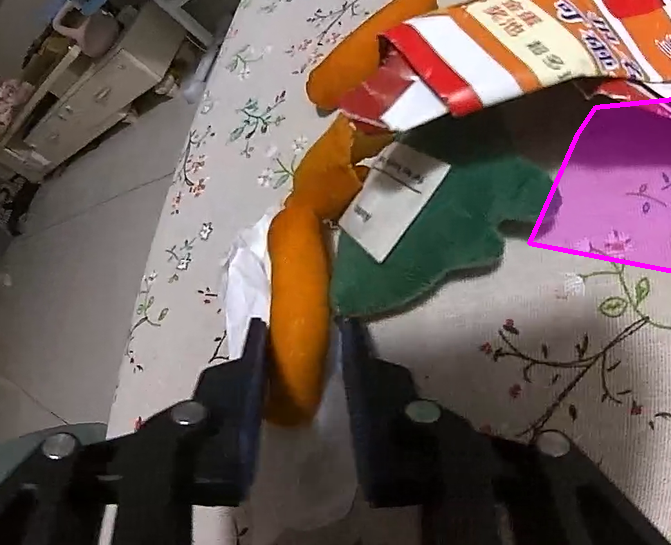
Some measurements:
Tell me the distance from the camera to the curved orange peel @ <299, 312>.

114 millimetres

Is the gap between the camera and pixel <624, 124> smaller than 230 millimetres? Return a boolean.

true

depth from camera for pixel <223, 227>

182 millimetres

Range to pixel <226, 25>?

1337 millimetres

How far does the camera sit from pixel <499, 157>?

99 millimetres

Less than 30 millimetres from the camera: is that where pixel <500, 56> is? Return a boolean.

false

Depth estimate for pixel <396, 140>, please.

115 millimetres

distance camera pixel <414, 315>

120 millimetres

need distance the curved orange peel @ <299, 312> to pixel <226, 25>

1572 millimetres

